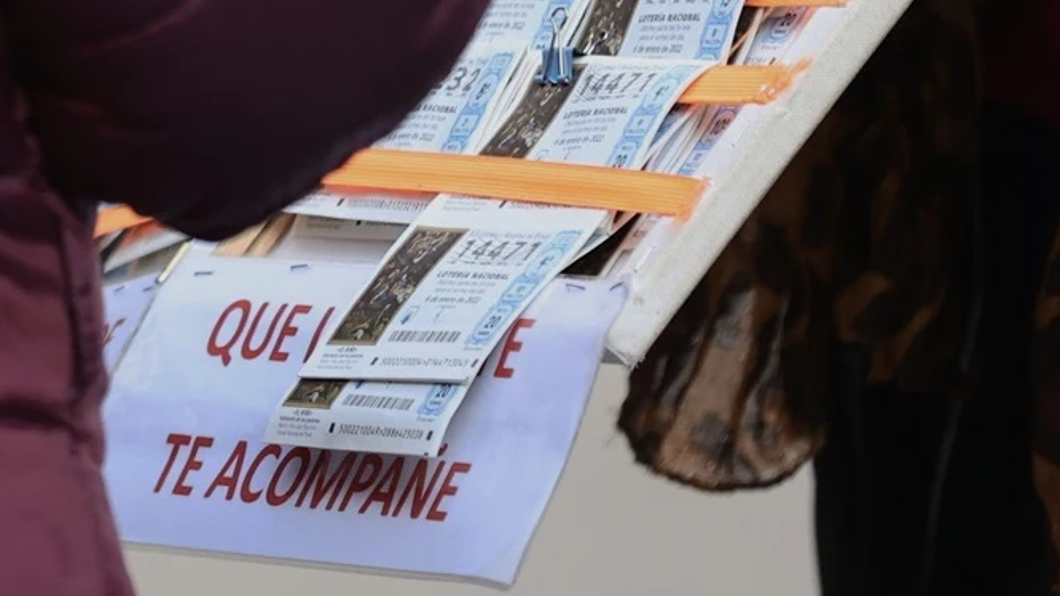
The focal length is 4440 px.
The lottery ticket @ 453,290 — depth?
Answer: 1.61 m.
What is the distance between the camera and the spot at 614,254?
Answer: 1.60 m.
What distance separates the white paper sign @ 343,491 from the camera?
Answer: 1.60 m.
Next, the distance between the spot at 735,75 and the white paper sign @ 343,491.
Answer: 0.21 m.
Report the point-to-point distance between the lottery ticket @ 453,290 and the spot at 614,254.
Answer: 0.06 m.
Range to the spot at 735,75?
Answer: 1.61 m.
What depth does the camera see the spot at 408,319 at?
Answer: 1.61 m.
